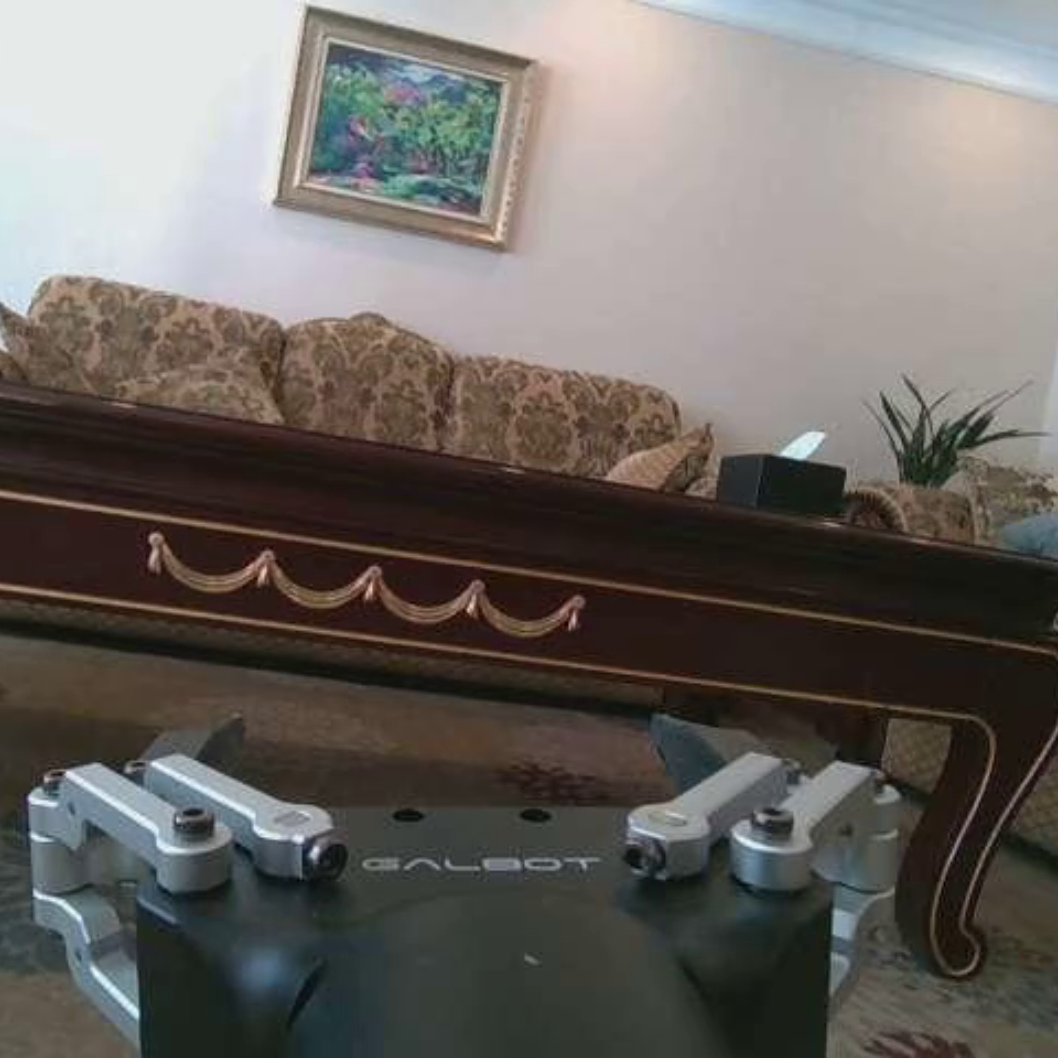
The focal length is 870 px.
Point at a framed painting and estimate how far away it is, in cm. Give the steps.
Location: (406, 131)
Edge pixels: (291, 105), (520, 151)
Size in pixels = √((520 - 291)² + (151 - 105)²) = 234 px
Physical size ≈ 78.3 cm
Depth = focal length × physical size / size in pixels = 870 × 78.3 / 234 = 291.1 cm
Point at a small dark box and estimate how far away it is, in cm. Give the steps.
Location: (768, 483)
Edge pixels: (719, 474), (843, 493)
Size in pixels = √((843 - 719)² + (493 - 474)²) = 125 px
Physical size ≈ 16.2 cm
Depth = focal length × physical size / size in pixels = 870 × 16.2 / 125 = 112.8 cm
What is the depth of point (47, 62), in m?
2.74
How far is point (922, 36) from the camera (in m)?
3.10
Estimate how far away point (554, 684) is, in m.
2.09
